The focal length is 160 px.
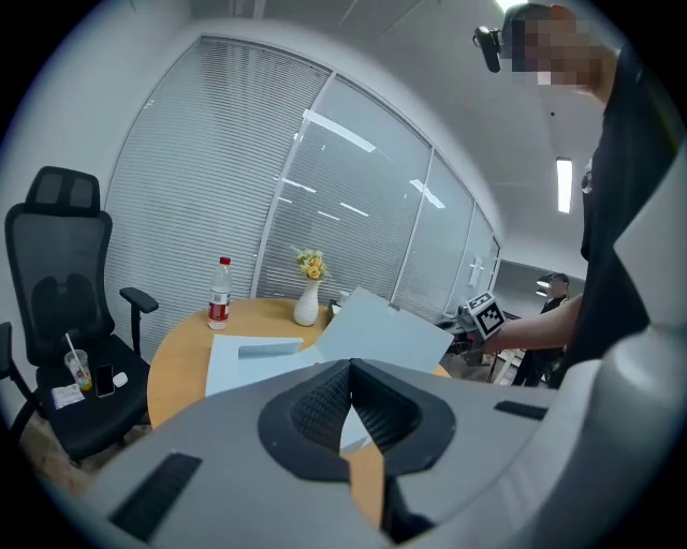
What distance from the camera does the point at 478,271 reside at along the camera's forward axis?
2252mm

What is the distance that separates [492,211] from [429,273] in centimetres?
210.7

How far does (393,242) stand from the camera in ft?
4.165

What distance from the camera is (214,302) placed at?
0.401m

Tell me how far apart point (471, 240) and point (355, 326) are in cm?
237.4

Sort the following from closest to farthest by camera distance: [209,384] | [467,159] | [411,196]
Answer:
[209,384], [411,196], [467,159]

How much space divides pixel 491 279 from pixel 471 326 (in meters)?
3.800

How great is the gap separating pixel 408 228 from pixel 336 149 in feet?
2.758

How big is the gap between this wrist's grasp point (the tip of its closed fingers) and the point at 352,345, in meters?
0.325

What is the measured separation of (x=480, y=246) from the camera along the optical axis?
2.103 m

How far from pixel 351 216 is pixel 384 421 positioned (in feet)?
3.622

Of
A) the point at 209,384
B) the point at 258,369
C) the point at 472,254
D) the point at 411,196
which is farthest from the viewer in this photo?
the point at 472,254

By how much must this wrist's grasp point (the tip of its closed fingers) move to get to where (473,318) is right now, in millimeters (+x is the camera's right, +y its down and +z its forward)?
(251, 34, 163)

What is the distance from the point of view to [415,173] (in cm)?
121.5

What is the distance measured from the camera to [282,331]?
0.565m

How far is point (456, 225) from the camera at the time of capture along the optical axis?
5.447ft

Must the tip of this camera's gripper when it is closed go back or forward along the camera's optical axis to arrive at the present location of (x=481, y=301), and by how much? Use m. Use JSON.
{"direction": "forward", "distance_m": 0.179}

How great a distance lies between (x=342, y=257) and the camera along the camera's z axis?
1101mm

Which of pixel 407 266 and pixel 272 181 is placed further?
pixel 407 266

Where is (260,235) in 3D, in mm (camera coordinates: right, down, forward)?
(-483, -231, 834)

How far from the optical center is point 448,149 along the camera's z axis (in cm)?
137.6

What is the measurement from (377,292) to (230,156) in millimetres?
1361

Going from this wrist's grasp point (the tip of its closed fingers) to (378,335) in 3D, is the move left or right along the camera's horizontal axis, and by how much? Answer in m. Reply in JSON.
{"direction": "right", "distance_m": 0.071}

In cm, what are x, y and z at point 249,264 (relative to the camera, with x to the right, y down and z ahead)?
(-55.1, -6.8, 84.2)

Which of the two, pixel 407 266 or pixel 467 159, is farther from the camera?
pixel 467 159

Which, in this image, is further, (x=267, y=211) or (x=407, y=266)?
(x=407, y=266)

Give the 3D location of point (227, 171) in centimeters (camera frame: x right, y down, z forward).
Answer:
(-64.0, -56.8, 66.1)
